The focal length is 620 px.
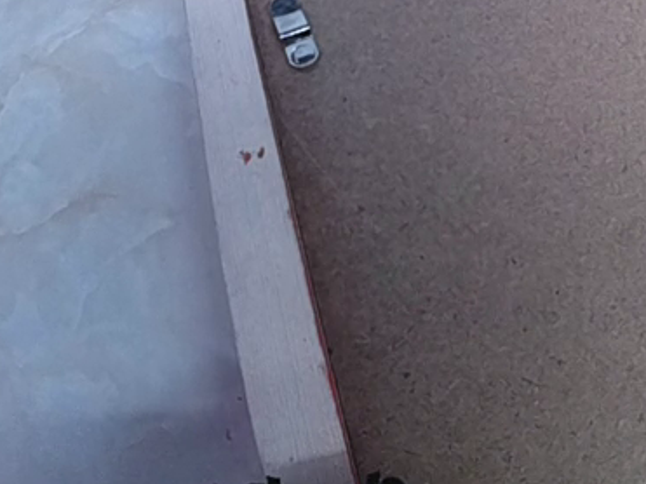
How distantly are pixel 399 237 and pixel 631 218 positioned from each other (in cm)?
5.2

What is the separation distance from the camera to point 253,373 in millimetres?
126

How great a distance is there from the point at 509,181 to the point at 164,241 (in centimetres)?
8.1

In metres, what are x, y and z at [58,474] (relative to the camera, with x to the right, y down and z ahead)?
(-0.061, 0.055, 0.127)

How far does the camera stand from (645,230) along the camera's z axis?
122mm

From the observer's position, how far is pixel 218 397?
0.129m

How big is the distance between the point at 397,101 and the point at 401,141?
1.1 centimetres

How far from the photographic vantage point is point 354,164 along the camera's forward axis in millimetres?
141

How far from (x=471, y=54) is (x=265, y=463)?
0.107 meters

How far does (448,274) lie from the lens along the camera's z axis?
0.423 feet

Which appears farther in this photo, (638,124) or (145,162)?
(145,162)

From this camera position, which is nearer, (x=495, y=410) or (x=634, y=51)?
(x=495, y=410)

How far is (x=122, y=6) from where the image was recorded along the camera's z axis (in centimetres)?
17.6

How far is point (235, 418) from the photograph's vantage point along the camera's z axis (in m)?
0.126

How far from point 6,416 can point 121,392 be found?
0.109 ft

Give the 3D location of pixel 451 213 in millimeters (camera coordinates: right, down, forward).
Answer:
(28, -6, 133)

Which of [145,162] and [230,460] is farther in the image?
[145,162]

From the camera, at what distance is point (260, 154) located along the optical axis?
0.141 m

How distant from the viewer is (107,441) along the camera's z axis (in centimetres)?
12.8

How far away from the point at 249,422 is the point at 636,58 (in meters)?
0.128

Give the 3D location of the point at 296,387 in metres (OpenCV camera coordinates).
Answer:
(-0.005, 0.030, 0.123)
